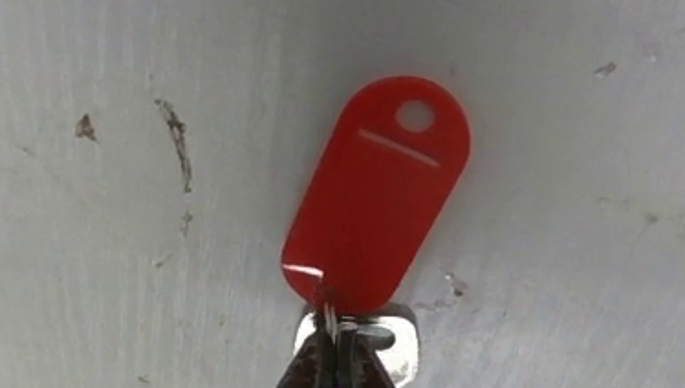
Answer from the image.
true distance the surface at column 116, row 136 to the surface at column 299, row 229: 3.7 cm.
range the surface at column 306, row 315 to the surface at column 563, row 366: 5.3 cm.
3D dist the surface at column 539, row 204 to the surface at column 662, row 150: 2.2 cm.
